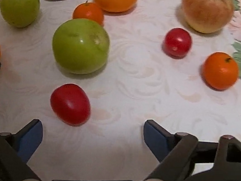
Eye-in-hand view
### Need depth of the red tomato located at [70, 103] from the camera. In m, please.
Around 0.163m

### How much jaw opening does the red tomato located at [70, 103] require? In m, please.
Around 0.030m

